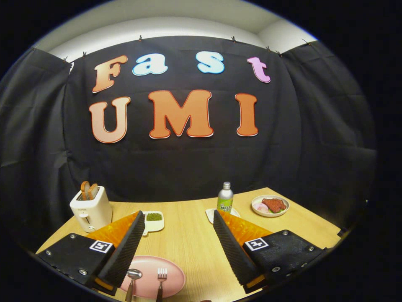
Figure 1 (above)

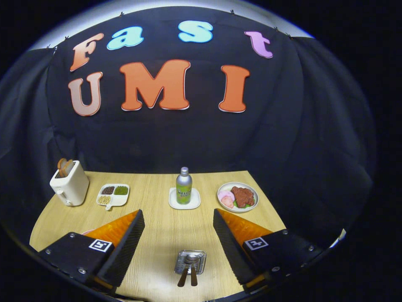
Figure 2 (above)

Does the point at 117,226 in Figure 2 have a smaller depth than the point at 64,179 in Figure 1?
Yes
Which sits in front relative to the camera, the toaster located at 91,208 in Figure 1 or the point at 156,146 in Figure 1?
The toaster located at 91,208 in Figure 1
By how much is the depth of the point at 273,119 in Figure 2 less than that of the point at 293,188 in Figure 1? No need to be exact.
21 cm
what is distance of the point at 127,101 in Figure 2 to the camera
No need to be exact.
57 cm
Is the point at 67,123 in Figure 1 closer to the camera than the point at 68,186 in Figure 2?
No
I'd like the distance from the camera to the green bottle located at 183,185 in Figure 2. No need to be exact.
47 cm
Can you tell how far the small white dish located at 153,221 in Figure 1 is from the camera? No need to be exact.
45 cm
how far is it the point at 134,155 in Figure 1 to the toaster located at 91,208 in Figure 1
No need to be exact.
44 cm
